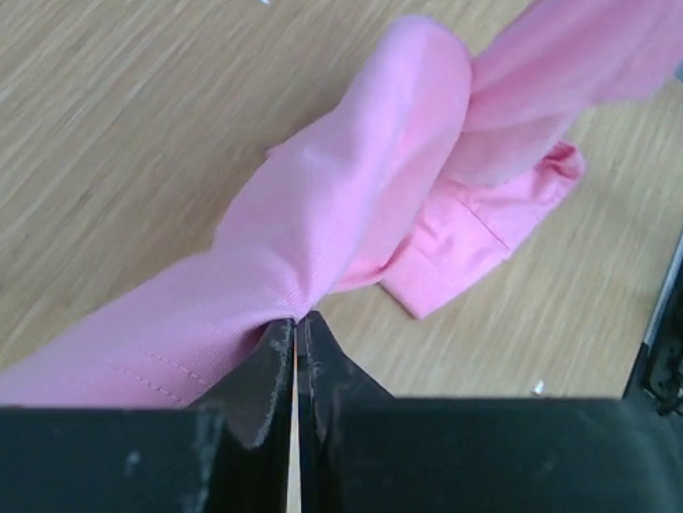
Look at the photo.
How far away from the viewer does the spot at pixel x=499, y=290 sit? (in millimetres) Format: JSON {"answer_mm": 514}
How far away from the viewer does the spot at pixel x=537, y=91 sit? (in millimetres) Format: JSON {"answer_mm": 294}
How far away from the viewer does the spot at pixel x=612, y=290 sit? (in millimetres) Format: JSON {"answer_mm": 574}
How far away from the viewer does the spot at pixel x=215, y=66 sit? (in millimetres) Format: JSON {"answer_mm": 430}
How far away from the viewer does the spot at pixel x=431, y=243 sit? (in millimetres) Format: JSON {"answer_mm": 472}
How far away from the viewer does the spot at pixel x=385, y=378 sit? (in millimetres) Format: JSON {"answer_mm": 452}
